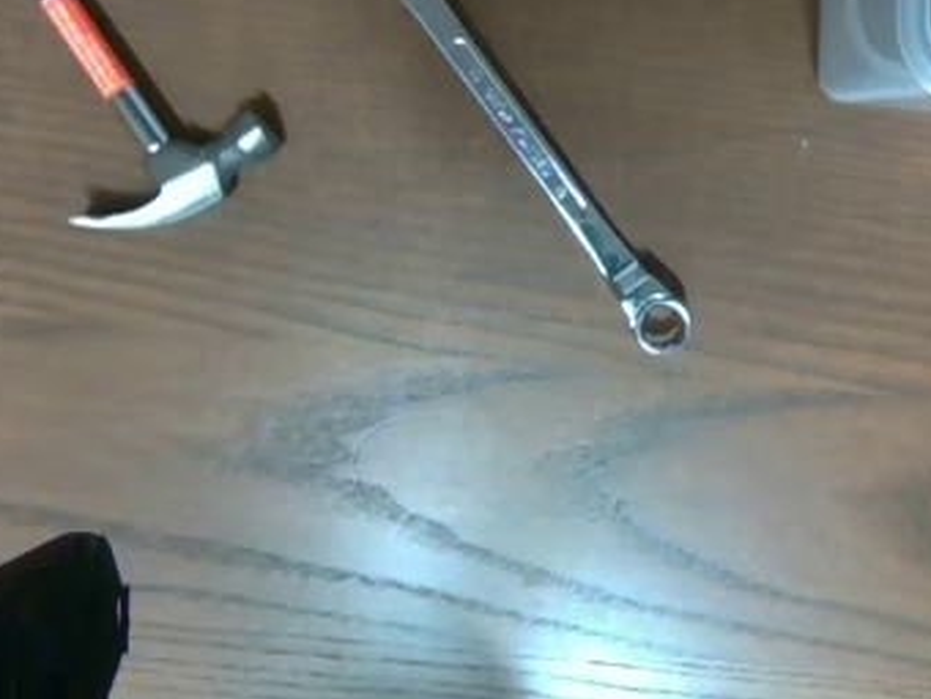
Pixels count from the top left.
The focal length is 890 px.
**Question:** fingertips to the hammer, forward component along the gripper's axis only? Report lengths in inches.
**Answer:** 8.0 inches

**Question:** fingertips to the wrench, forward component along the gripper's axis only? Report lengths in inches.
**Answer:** 8.0 inches

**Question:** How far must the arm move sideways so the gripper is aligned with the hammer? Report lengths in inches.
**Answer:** Left 5.7 inches

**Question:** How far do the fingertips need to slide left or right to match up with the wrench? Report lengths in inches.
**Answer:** Left 0.4 inches

